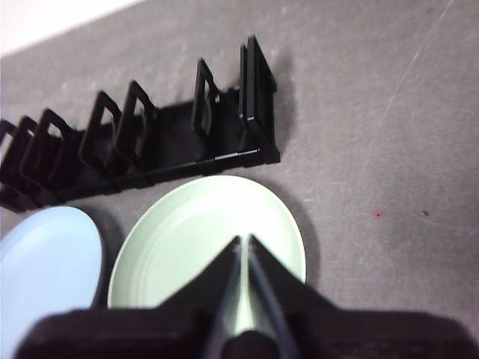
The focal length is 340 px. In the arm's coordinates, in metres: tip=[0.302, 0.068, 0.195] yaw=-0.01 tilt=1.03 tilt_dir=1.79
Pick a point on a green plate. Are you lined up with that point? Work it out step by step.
Green plate: at (207, 242)
Where the gripper would land, going straight down: (323, 333)
Error right in the picture ≈ -0.109 m
Error up in the picture ≈ 0.094 m
Picture right, in the arm's axes = (cos(yaw), sin(yaw)) = (cos(-0.01), sin(-0.01)) = (1.000, -0.010)
Picture up, in the arm's axes = (-sin(yaw), cos(yaw)) = (0.010, 1.000)
Move = error right * picture right + error up * picture up = -0.109 * (1.000, -0.010) + 0.094 * (0.010, 1.000) = (-0.108, 0.095) m
Goal = tip + move = (0.302, 0.068) + (-0.108, 0.095) = (0.194, 0.163) m
Distance to move = sqrt((-0.108)^2 + 0.095^2) = 0.144 m
Lined up (within 0.02 m)? 0.144 >= 0.02, so no
